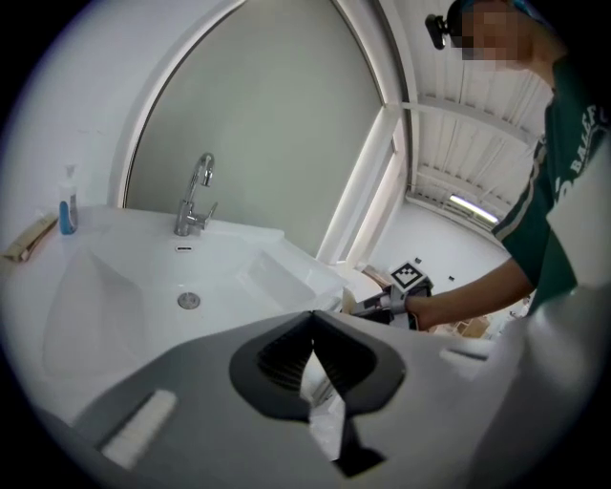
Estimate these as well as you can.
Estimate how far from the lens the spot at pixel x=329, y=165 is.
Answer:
Roughly 42.0in.
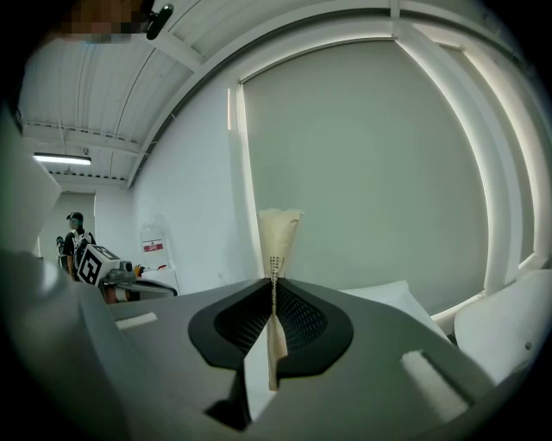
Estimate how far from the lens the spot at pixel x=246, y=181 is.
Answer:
Roughly 32.2in.
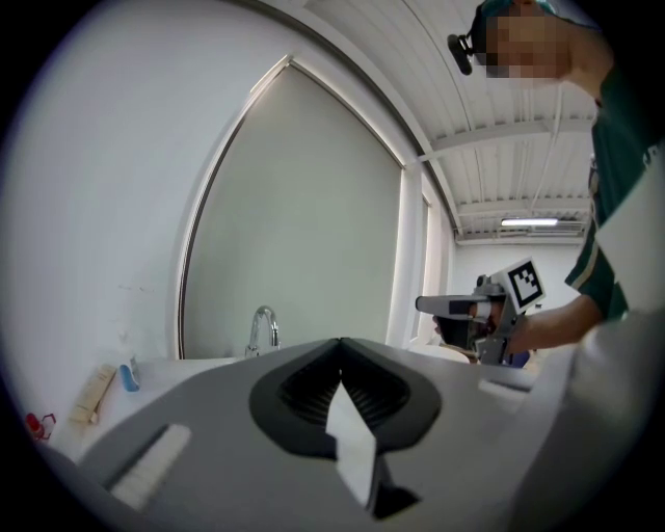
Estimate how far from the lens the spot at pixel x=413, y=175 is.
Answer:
Roughly 60.1in.
